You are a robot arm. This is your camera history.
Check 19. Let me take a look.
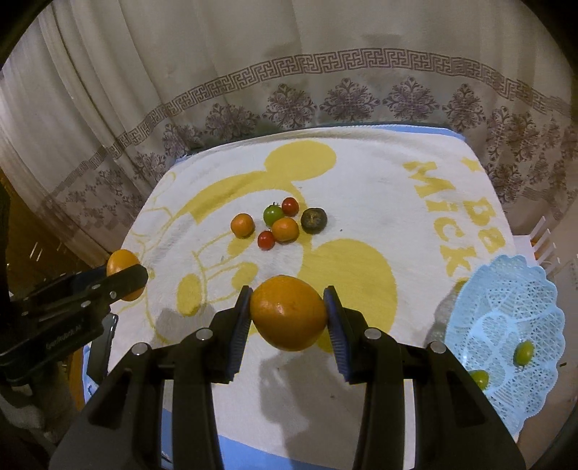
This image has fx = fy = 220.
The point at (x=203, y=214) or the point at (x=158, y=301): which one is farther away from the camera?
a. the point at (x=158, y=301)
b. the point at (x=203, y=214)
b
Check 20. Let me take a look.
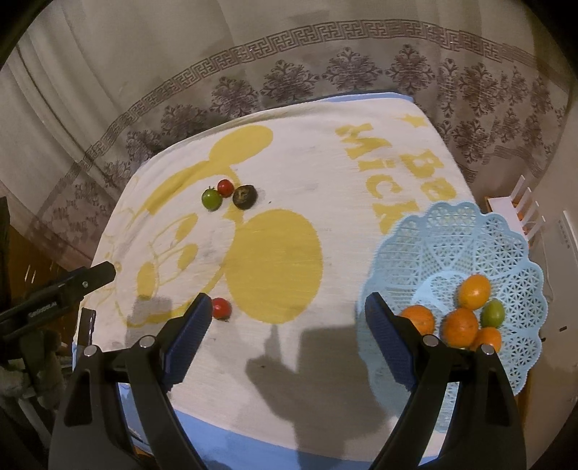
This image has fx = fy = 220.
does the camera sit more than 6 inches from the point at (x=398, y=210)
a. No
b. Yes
b
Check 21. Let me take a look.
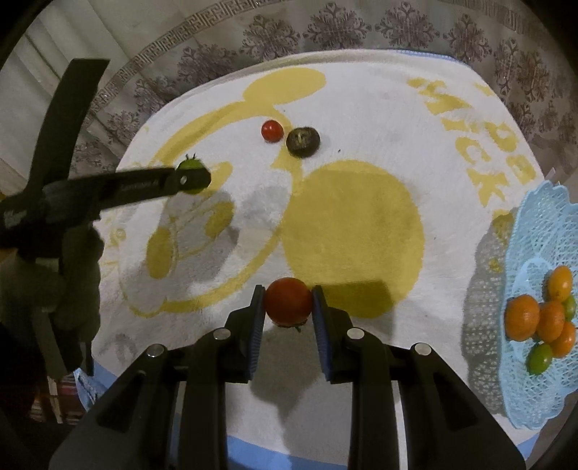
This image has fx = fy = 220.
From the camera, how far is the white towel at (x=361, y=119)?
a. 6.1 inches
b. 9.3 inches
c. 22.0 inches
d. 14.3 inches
b
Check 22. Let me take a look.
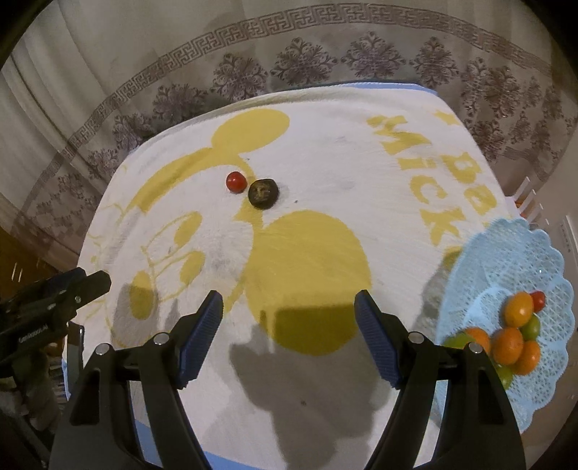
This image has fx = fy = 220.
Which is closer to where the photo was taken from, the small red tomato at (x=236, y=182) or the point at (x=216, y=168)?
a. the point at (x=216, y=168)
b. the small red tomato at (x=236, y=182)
b
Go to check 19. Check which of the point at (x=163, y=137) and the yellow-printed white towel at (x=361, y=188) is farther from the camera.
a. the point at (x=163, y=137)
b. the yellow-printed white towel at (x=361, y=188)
a
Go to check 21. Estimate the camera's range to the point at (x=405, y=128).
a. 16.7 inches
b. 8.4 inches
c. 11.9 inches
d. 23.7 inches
b
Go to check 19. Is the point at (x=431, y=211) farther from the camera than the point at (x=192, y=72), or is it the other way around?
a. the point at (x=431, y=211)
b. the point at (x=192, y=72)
b
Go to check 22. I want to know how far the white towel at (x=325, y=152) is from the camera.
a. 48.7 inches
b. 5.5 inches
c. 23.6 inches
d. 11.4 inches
d
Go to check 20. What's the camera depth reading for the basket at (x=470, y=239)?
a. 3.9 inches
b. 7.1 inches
b
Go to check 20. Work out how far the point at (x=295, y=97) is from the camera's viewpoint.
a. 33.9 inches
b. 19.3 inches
b
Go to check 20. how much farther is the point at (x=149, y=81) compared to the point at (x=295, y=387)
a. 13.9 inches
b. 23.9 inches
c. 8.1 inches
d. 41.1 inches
c
